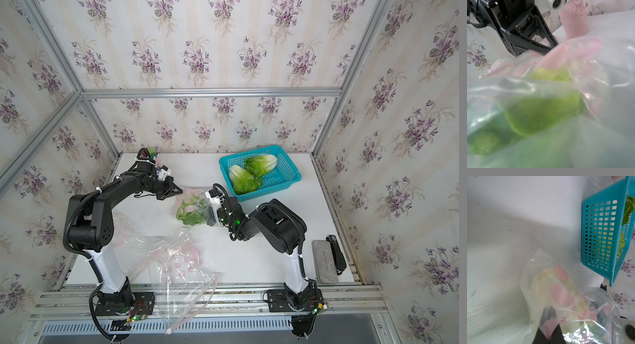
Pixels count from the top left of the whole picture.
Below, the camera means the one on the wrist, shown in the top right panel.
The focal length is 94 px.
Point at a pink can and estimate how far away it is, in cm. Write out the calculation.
Location: (574, 19)
Endpoints: (561, 22), (586, 15)
Apparent span = √((586 − 561)² + (22 − 15)²) = 26 px
Actual span ≈ 8.8 cm
Distance = focal length × actual span / apparent span = 94 × 8.8 / 26 = 31.8 cm
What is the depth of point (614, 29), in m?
0.28
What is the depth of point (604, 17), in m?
0.37
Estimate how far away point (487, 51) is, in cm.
49.7
